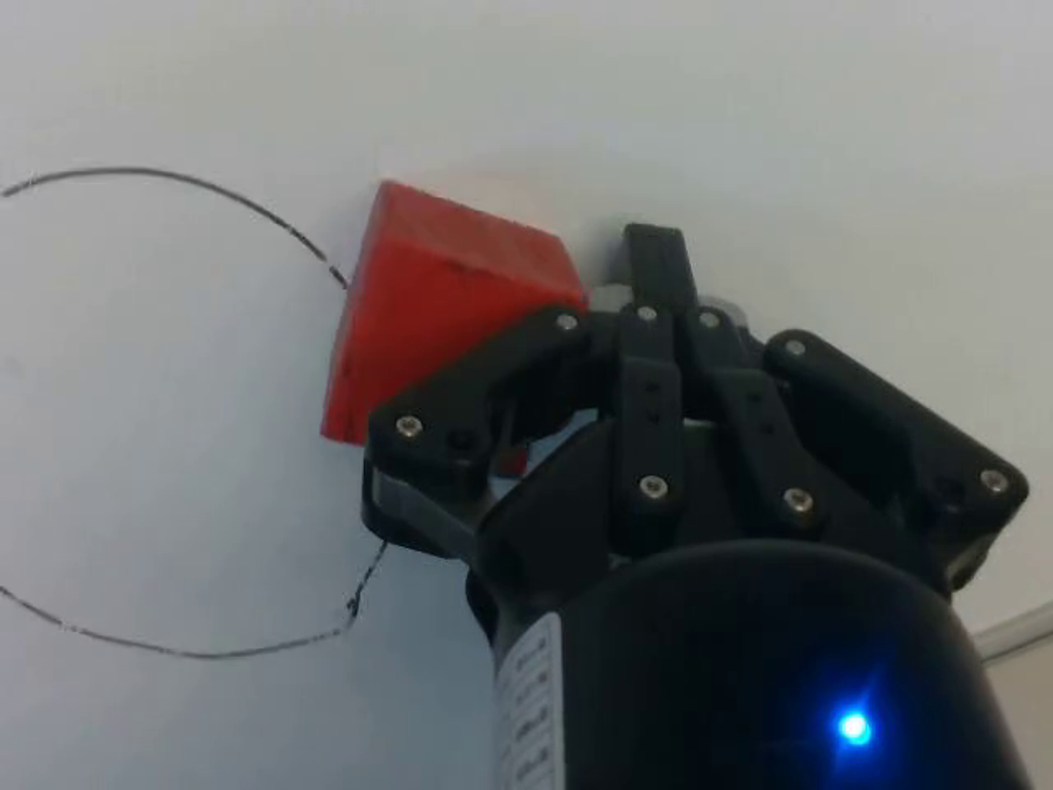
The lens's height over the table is 0.253 m.
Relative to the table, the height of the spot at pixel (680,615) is 0.166 m.
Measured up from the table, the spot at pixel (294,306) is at 0.000 m.
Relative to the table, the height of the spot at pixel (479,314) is 0.045 m.
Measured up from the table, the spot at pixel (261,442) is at 0.000 m.
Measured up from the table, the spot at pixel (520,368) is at 0.090 m.
